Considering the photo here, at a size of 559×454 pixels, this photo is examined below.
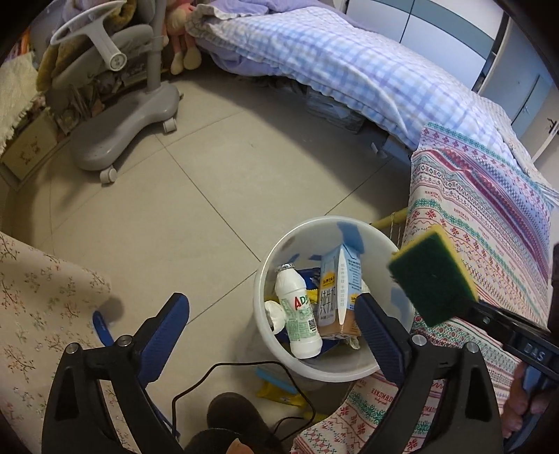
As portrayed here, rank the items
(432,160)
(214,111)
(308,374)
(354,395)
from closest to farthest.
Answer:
(308,374), (354,395), (432,160), (214,111)

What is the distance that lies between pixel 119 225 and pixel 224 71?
3.683 ft

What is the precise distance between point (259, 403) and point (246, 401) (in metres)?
0.038

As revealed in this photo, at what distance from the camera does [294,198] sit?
634 mm

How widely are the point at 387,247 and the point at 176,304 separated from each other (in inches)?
9.32

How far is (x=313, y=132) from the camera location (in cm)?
79.4

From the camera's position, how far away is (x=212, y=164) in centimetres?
66.5

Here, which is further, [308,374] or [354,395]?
[354,395]

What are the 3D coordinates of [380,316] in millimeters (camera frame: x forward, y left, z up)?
(84, -48, -37)

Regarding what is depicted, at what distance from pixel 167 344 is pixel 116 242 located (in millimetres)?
601

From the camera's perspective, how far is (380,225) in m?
0.569

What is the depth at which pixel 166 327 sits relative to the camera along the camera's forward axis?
81 millimetres

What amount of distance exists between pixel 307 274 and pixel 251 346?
0.818 feet

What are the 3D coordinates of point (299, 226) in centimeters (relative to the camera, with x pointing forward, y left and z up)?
(24.0, -2.9, 1.1)

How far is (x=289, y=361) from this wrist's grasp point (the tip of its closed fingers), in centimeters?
9.5

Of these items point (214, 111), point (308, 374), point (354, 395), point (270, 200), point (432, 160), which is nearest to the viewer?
point (308, 374)

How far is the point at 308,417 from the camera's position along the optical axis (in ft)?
1.199

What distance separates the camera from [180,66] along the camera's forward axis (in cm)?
89.3

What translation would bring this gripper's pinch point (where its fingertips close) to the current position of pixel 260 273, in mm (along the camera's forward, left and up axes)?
(82, 13, -3)

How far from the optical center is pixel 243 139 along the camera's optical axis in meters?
0.734

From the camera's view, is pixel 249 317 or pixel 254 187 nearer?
pixel 249 317

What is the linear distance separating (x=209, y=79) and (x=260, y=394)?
1452 mm

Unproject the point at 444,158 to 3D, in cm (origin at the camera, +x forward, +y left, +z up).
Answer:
(32.7, -36.2, 16.4)

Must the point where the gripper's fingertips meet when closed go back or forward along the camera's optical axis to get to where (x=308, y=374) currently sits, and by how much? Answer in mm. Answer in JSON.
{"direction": "forward", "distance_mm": 38}

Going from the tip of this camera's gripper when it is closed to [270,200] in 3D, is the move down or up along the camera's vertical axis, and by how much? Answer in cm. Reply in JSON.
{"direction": "up", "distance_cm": 13.7}

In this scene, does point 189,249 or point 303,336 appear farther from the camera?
point 189,249

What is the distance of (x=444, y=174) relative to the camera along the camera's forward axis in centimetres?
30.9
